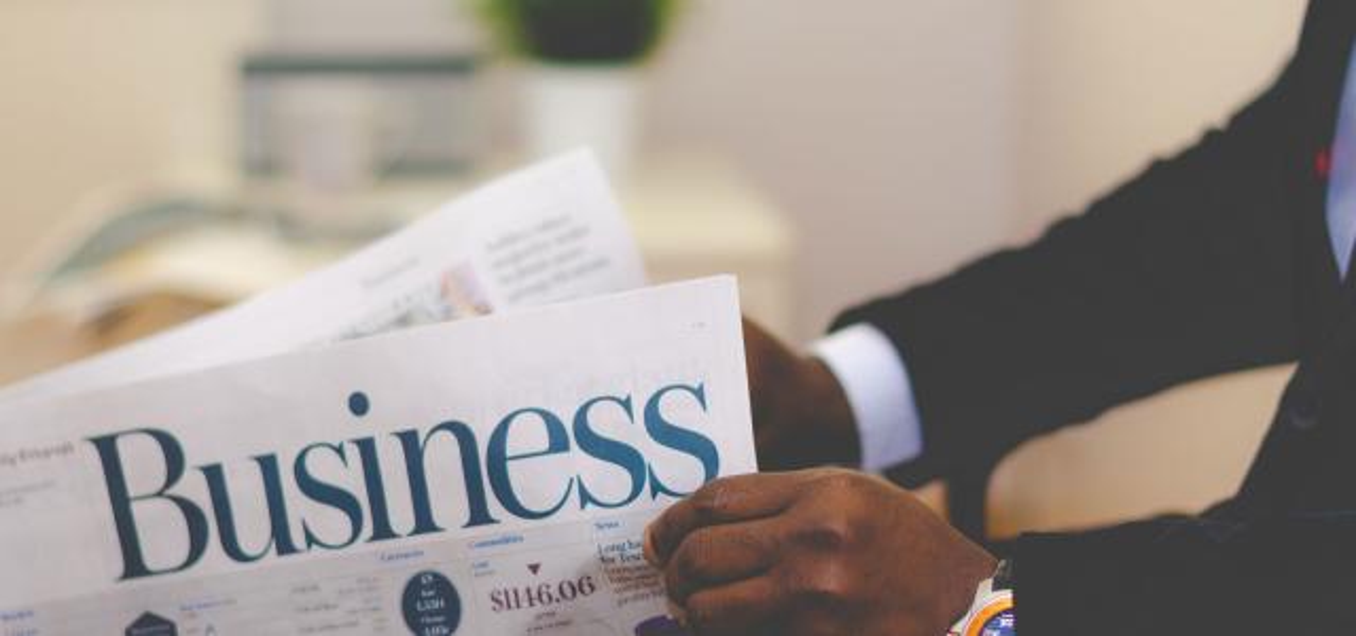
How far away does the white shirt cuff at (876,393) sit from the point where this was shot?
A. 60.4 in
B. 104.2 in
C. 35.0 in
A. 60.4 in
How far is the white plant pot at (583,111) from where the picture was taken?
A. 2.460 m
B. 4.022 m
A. 2.460 m
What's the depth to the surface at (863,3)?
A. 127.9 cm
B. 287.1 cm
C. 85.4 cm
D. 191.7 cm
B. 287.1 cm
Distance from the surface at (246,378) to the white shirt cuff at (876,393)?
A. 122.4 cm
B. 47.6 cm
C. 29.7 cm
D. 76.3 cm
B. 47.6 cm
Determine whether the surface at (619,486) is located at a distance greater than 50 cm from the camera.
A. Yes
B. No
A. Yes
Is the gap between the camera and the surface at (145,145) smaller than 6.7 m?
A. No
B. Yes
B. Yes
